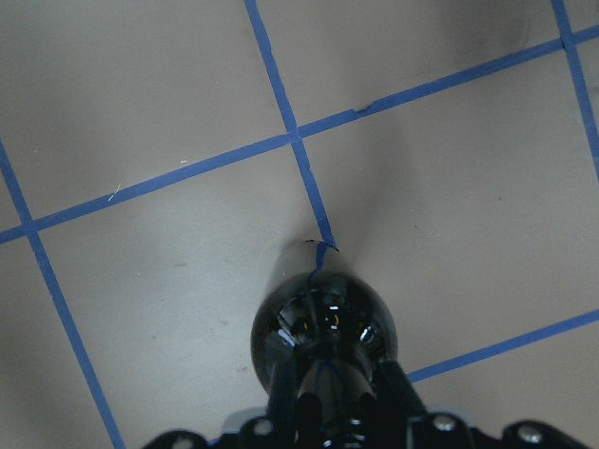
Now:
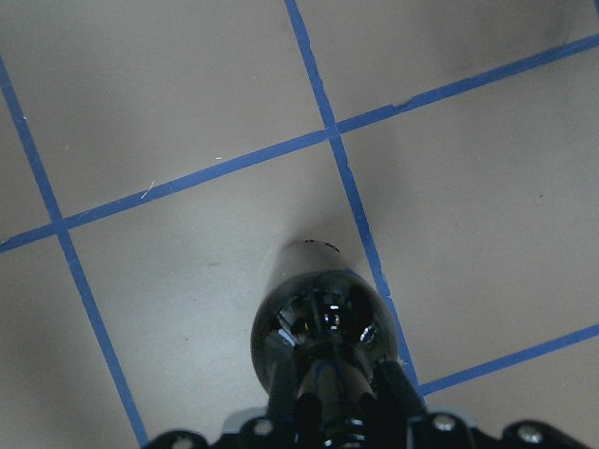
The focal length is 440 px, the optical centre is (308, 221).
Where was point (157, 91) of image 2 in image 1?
[122, 96]
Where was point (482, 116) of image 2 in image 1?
[441, 120]
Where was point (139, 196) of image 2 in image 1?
[106, 198]
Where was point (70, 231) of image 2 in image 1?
[40, 233]
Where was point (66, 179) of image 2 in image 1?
[35, 182]
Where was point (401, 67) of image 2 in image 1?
[362, 72]
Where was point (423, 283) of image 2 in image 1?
[384, 284]
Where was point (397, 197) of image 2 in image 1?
[359, 199]
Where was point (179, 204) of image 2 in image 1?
[145, 207]
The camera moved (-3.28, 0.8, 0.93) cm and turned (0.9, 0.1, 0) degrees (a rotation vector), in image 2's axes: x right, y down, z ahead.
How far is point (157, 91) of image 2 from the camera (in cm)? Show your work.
Same point in image 1: (122, 96)
Lens distortion: small
With the camera's turn undone = (122, 96) rotated by (-0.9, -0.1, 0) degrees = (122, 103)
Parallax in x = 122 − 157 = -35 px
Pixels from centre = 122 − 308 = -186 px
Depth = (focal length × move right − pixels from centre × move ahead) ÷ parallax = (440 × (-3.28) − (-186) × 0.93) ÷ (-35) = (-1443.2 − (-172.98)) ÷ (-35) = -1270.22 ÷ (-35) = 36.3 cm
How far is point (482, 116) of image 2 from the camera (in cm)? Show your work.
Same point in image 1: (441, 120)
Lens distortion: small
With the camera's turn undone = (441, 120) rotated by (-0.9, -0.1, 0) degrees = (440, 127)
Parallax in x = 440 − 482 = -42 px
Pixels from centre = 440 − 308 = 132 px
Depth = (focal length × move right − pixels from centre × move ahead) ÷ parallax = (440 × (-3.28) − 132 × 0.93) ÷ (-42) = (-1443.2 − 122.76) ÷ (-42) = -1565.96 ÷ (-42) = 37.3 cm
